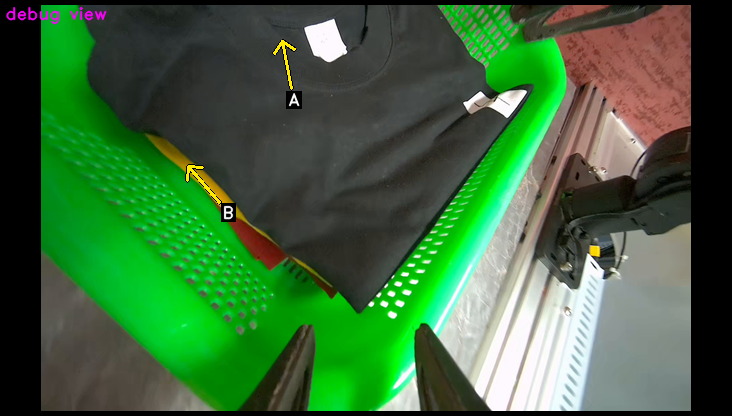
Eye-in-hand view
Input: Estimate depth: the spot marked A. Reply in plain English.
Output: Looking through the camera, the spot marked A is about 16.7 centimeters away.
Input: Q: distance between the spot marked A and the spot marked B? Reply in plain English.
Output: Going straight from the spot marked A to the spot marked B covers 10.6 centimeters.
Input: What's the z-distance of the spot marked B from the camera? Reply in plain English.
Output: In this image, the depth of the spot marked B is roughly 13.7 centimeters.
